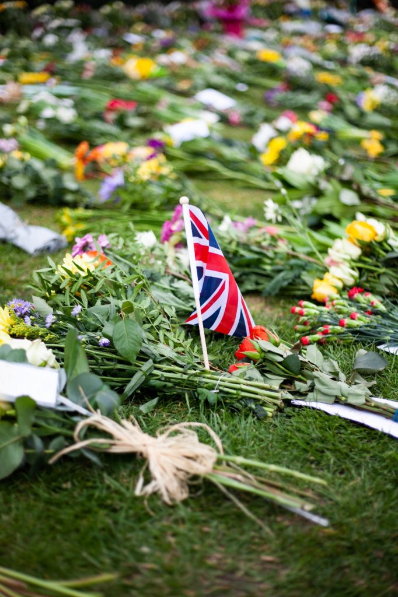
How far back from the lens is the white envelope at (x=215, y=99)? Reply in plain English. From the viewpoint of this photo, the white envelope at (x=215, y=99) is 88.2 in away.
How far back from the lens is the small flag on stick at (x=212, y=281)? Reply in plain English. From the viewpoint of this photo, the small flag on stick at (x=212, y=281) is 39.0 in away.
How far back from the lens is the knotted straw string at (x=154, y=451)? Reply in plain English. From the viewpoint of this photo, the knotted straw string at (x=154, y=451) is 34.0 in away.
